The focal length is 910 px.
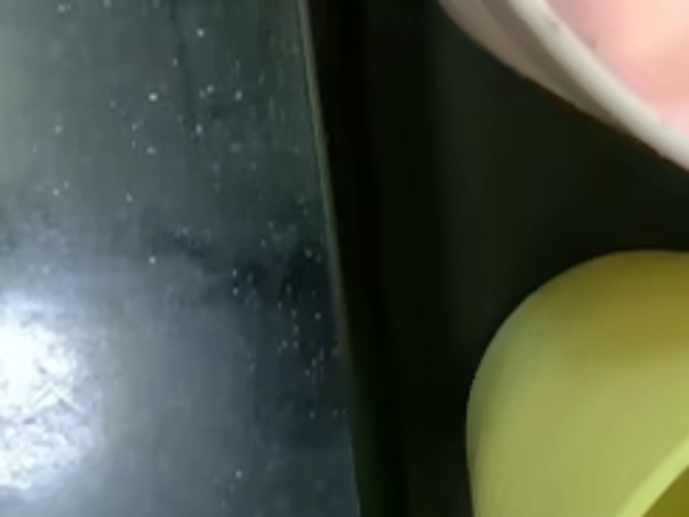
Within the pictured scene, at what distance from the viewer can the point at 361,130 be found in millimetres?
143

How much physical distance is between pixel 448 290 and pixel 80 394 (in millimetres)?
59

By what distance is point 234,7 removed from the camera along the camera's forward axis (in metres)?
0.139

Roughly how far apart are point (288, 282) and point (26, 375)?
0.041m

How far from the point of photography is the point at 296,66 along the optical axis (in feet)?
0.463

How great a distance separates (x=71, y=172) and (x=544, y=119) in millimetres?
70

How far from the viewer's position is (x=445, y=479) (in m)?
0.150

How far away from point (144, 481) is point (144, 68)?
0.063m

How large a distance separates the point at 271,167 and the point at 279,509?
5.6 centimetres

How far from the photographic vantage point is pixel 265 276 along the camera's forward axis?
0.477 ft

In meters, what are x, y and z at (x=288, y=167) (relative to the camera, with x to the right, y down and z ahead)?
(-0.008, -0.014, 0.143)

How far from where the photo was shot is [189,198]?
143 millimetres

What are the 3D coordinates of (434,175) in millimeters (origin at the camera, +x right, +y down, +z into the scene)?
(15, -13, 144)

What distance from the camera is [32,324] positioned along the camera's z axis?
14.4cm

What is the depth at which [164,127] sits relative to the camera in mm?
141

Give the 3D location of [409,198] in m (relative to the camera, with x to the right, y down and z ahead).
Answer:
(0.011, -0.009, 0.144)

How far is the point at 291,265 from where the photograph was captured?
146 millimetres

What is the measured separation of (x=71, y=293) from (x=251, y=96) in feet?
0.130
